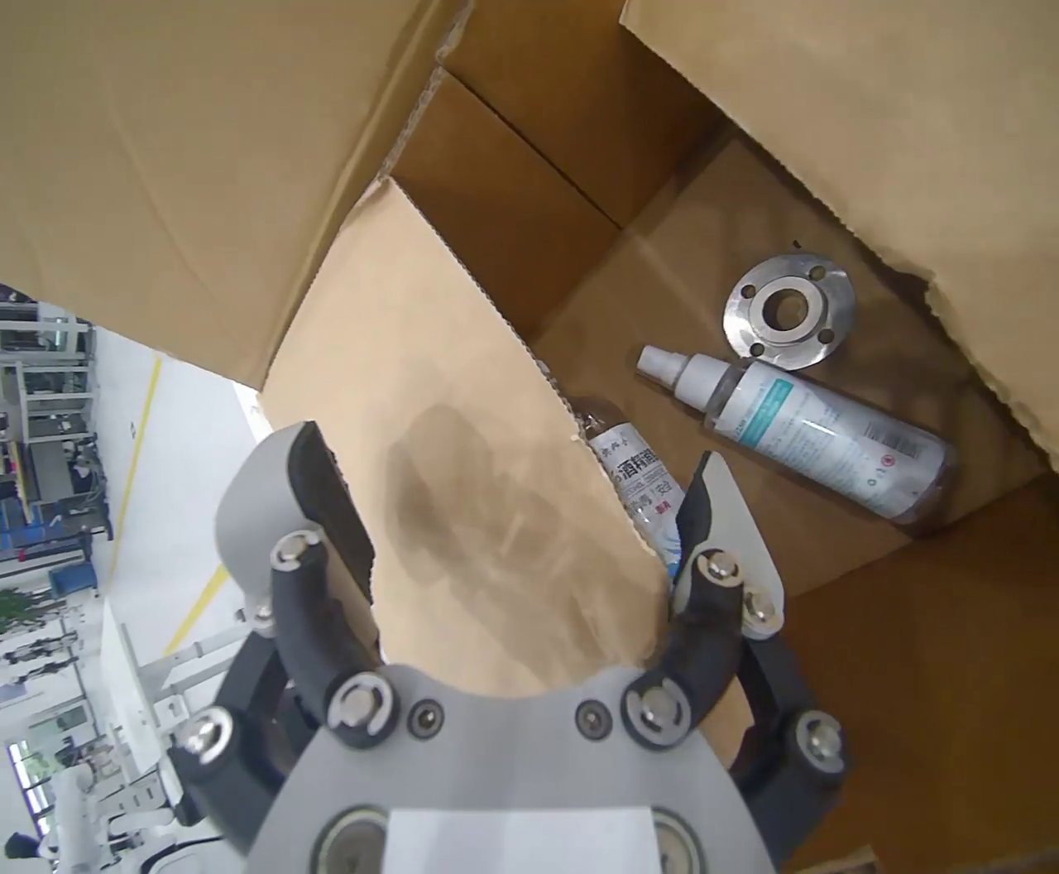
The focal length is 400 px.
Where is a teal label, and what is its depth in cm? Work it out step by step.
Location: (781, 386)
Edge pixels: (746, 446), (785, 380)
Span in the image = √((785 - 746)² + (446 - 380)²) = 77 px
Actual span ≈ 3.6 cm
Distance = focal length · actual span / span in the image = 400 · 3.6 / 77 = 18.7 cm
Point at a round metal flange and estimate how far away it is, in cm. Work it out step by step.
Location: (751, 328)
Edge pixels: (731, 293), (852, 326)
Span in the image = √((852 - 731)² + (326 - 293)²) = 125 px
Actual span ≈ 5.7 cm
Distance = focal length · actual span / span in the image = 400 · 5.7 / 125 = 18.2 cm
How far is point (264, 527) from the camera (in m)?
0.086
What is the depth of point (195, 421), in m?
2.238
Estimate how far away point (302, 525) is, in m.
0.088
